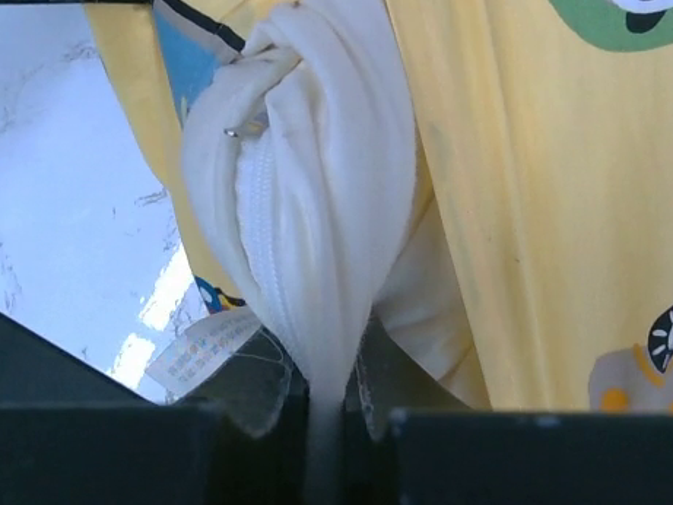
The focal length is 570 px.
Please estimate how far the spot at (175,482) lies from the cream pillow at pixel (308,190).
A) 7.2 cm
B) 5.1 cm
A) 7.2 cm
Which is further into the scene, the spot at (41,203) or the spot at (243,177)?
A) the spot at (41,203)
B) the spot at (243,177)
A) the spot at (41,203)
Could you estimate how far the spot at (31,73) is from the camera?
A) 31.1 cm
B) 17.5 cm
A) 31.1 cm
